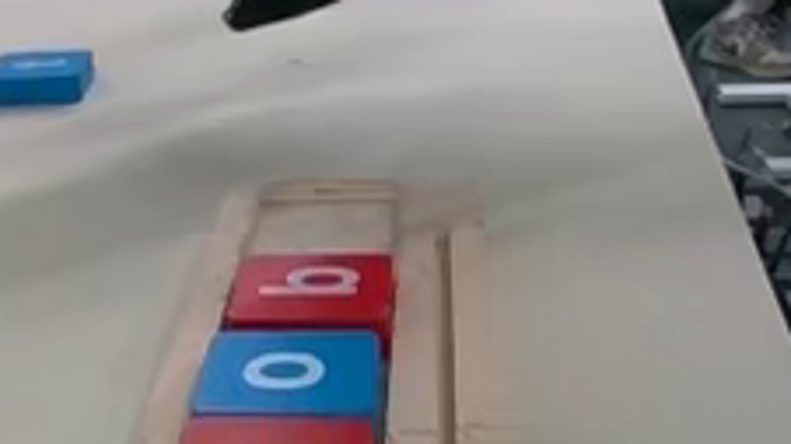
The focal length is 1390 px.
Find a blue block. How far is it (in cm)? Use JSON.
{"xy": [264, 375], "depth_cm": 23.9}
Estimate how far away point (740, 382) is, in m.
0.25
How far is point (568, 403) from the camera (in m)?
0.25
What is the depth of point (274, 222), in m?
0.31
